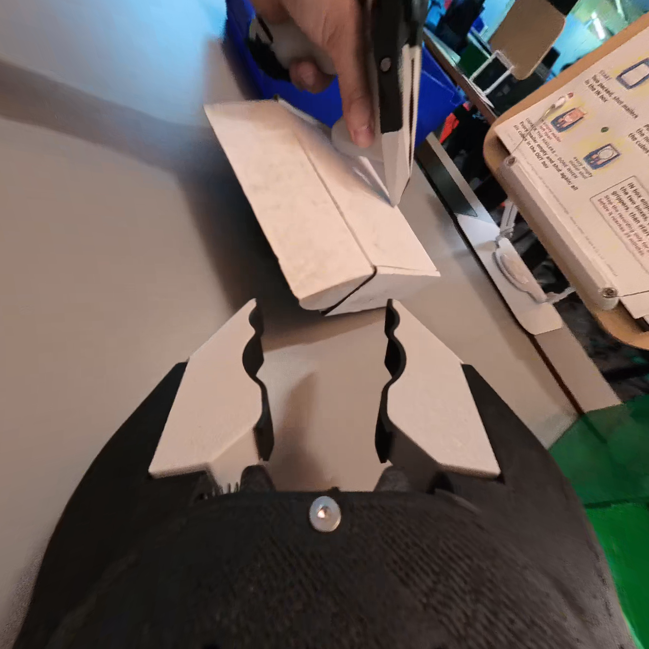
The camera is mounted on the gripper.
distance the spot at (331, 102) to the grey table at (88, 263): 33.1 cm
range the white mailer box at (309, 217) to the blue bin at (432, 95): 35.3 cm
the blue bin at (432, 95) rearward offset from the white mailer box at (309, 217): 20.2 cm
